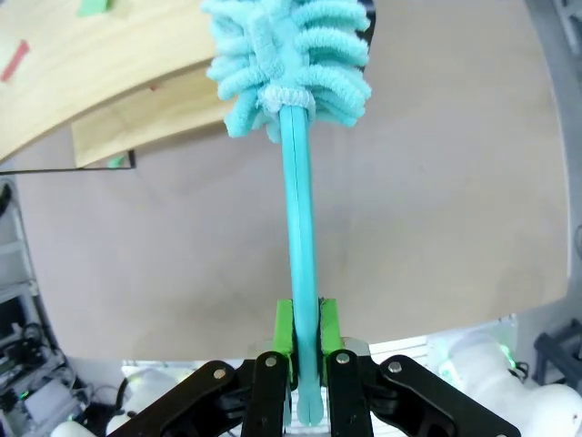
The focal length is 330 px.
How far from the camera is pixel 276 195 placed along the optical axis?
0.54 meters

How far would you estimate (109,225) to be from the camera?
1.927 feet

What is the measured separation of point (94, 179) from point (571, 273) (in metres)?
2.11

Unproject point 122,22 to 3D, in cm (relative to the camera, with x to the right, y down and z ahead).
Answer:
(-12.9, -15.0, 18.8)

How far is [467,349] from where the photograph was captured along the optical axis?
2.113 ft

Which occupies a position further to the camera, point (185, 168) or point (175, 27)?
point (185, 168)

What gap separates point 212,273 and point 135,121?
0.30m

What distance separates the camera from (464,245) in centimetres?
51.4

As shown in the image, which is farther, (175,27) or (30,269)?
(30,269)

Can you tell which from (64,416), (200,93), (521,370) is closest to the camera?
(200,93)

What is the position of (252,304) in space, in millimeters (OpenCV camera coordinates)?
(-79, 143, 575)

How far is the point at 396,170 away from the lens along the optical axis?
20.08 inches

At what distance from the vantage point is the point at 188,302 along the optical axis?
59.1 centimetres

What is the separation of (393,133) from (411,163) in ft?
0.18

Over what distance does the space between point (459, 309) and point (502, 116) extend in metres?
0.35

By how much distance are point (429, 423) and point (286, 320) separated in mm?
67

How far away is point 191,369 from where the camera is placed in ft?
2.52

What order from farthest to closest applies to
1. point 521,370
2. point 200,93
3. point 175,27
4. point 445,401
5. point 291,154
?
point 521,370 > point 200,93 > point 175,27 > point 291,154 > point 445,401

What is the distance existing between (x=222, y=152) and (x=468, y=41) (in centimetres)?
47.4

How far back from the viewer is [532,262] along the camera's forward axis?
1.645ft

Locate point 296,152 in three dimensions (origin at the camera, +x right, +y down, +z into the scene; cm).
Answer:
(0.0, -2.7, 12.3)

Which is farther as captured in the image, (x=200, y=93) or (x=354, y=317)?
(x=354, y=317)

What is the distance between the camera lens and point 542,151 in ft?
1.54
